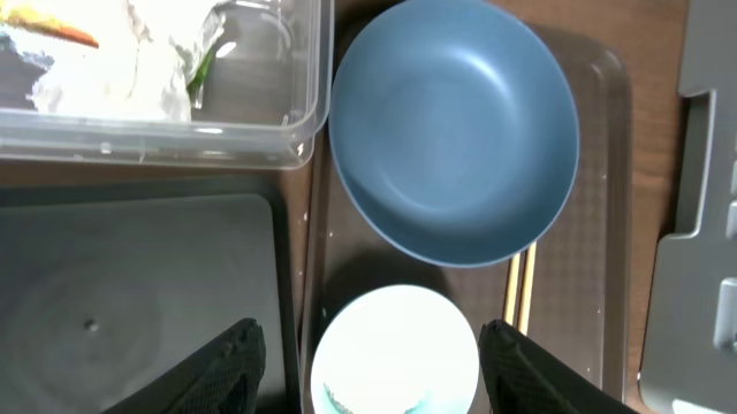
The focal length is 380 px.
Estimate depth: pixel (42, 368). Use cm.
approximately 24.0 cm
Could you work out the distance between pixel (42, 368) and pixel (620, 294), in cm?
approximately 46.5 cm
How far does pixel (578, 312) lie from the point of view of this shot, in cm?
approximately 34.9 cm
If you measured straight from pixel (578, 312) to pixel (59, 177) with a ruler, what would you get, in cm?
approximately 43.4 cm
